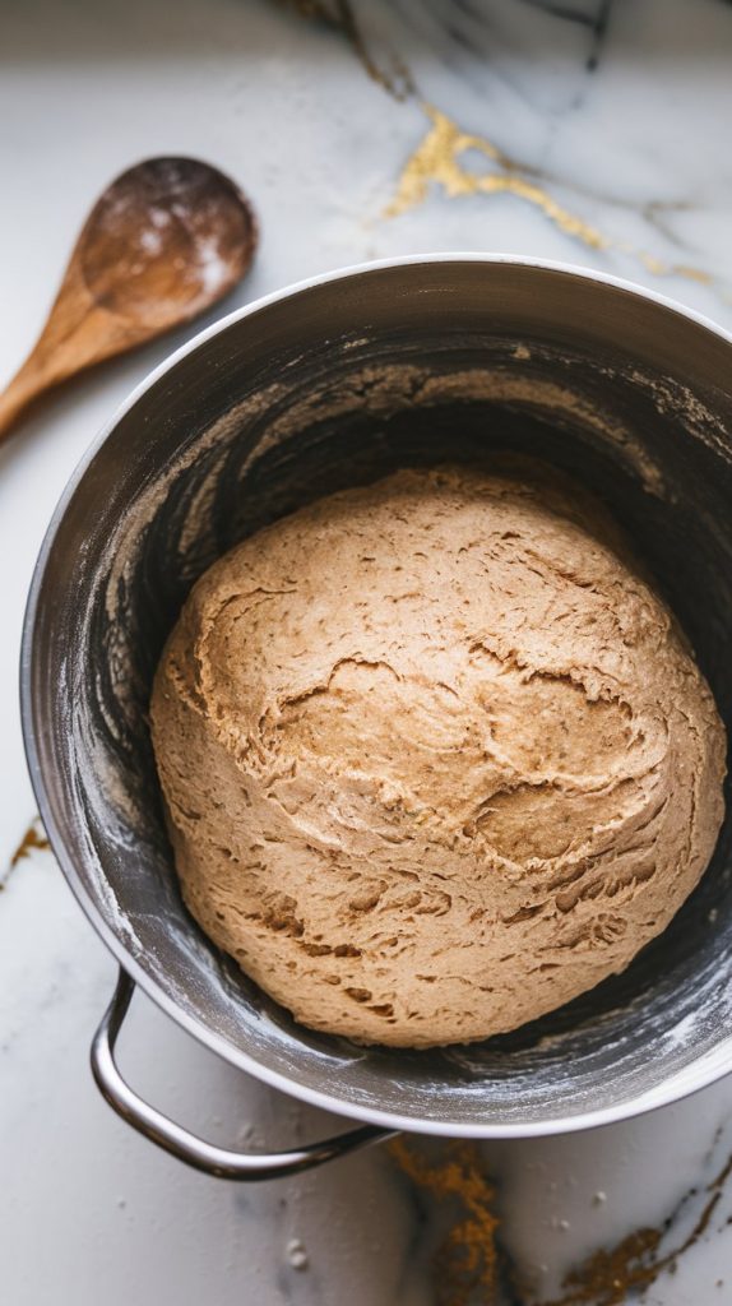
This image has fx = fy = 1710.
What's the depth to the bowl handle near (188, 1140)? 19.1 in, roughly.
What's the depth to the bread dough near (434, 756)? 20.4 in, roughly.
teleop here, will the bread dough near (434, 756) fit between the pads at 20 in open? Yes
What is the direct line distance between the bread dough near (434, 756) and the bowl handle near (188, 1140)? Looks like 5.2 in.
